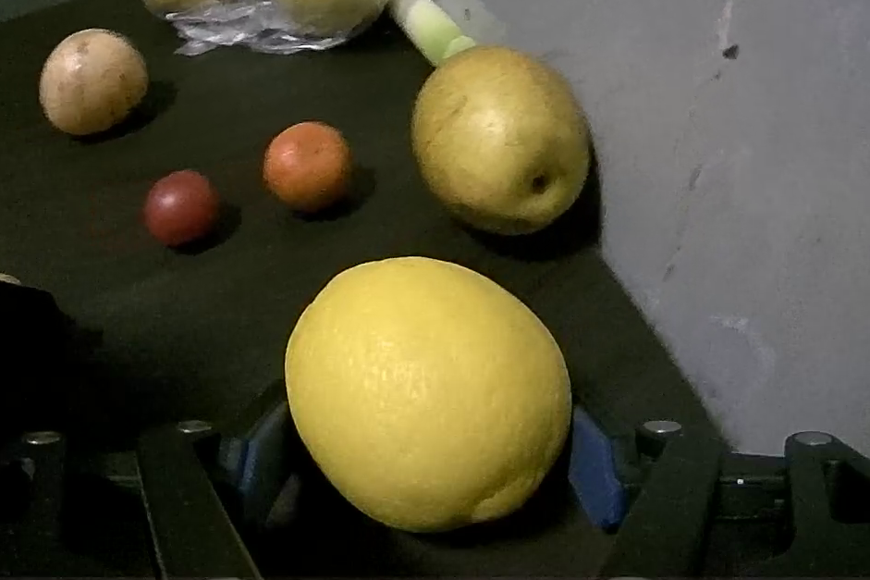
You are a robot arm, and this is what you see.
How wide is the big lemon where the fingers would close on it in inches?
2
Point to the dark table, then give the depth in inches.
(x=50, y=167), 11 inches
